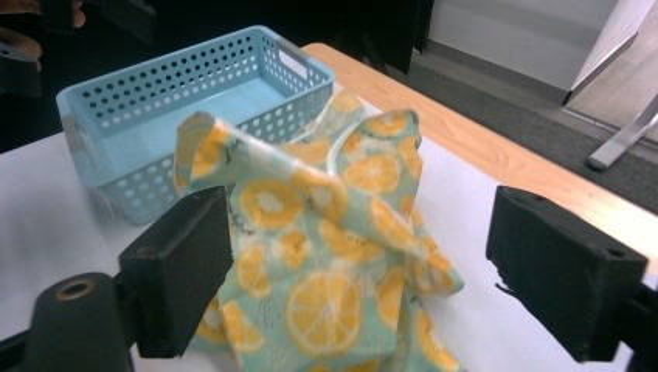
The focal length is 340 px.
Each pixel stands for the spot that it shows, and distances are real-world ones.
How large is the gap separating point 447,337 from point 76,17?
0.38m

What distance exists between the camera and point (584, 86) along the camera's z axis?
155.1 centimetres

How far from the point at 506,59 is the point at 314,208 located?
1.72 m

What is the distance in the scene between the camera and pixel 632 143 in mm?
1278

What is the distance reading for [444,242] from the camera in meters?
0.34

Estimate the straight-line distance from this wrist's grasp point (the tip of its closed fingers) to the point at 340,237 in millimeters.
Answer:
114

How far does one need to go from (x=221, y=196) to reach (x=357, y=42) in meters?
1.60

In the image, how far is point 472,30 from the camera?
1.64m

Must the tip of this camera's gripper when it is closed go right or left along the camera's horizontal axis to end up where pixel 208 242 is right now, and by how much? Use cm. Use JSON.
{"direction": "left", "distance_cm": 3.8}

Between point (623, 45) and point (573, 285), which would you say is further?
point (623, 45)

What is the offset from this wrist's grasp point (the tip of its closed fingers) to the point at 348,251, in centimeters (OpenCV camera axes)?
(0.4, 3.7, 10.7)

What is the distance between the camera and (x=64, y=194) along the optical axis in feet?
1.36

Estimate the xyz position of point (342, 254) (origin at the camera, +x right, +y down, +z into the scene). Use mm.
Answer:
(9, 45, 218)

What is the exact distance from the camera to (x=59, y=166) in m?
0.45

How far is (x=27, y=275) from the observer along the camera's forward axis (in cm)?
34.2

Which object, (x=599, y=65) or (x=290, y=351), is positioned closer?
(x=290, y=351)

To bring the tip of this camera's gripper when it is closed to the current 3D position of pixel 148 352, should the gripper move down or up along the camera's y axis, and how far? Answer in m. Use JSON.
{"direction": "down", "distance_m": 0.027}

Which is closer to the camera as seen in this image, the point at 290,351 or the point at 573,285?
the point at 573,285

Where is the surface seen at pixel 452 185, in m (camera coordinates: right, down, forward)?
(0.141, 0.000, 0.384)

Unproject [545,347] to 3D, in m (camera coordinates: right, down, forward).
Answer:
(0.176, 0.132, 0.270)

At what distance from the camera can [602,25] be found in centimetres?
125.4

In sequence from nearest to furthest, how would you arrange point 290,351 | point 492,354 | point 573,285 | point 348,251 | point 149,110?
point 573,285 < point 290,351 < point 348,251 < point 492,354 < point 149,110

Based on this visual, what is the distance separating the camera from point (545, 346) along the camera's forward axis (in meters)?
0.27

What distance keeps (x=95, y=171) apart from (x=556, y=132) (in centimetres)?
160.1

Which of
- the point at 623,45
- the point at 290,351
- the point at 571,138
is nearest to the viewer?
the point at 290,351

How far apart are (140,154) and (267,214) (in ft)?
1.07

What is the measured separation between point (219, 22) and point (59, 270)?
3.199 feet
